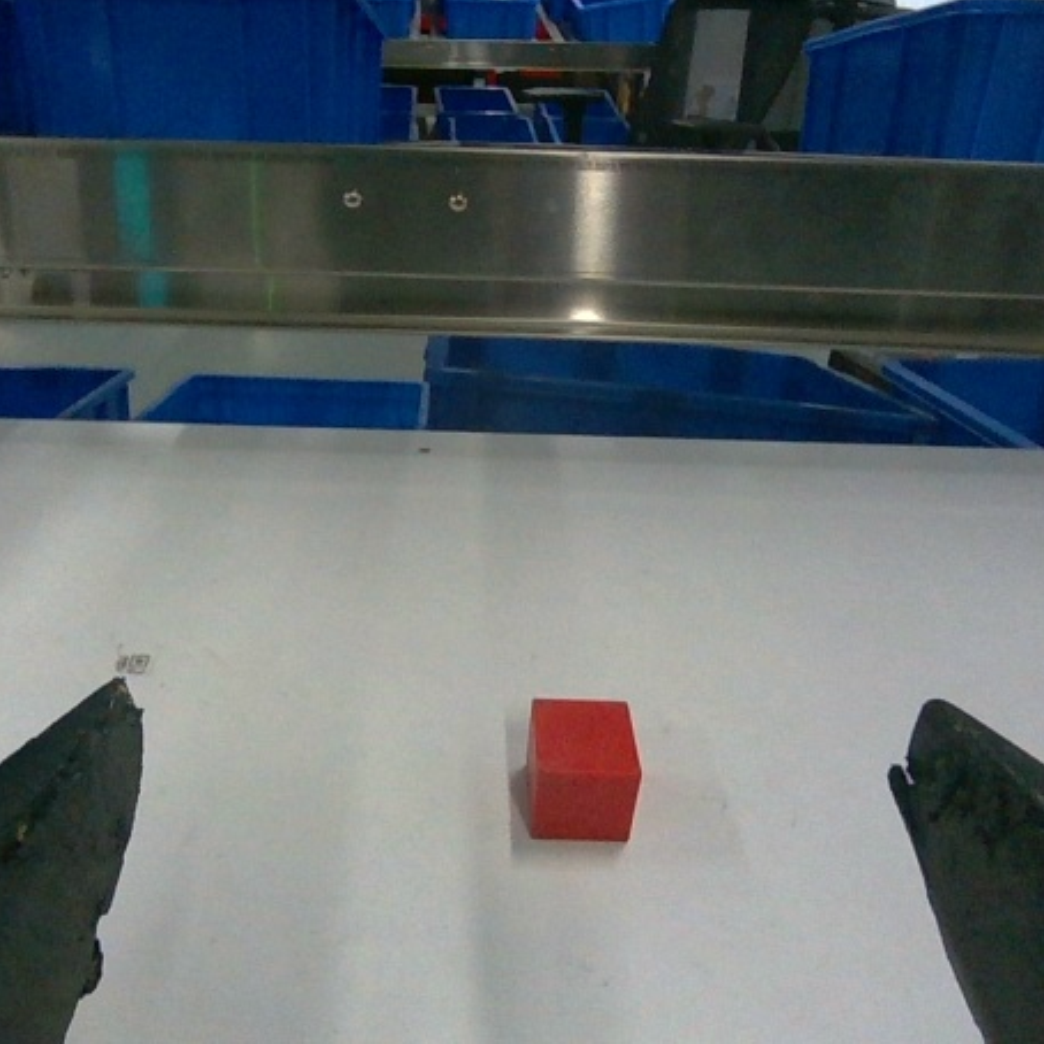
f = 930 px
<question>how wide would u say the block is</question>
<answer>3.8 centimeters</answer>
